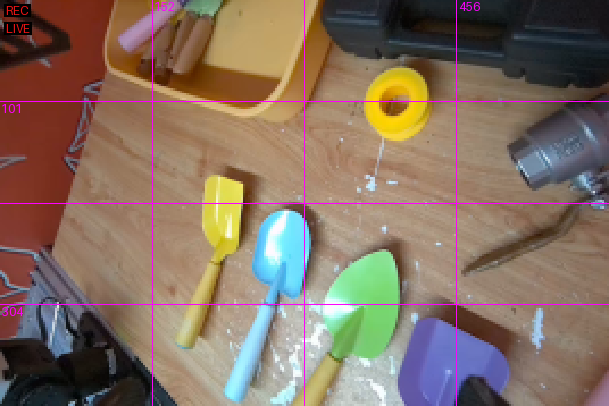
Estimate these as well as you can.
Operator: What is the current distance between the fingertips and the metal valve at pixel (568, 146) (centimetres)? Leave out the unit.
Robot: 23.8
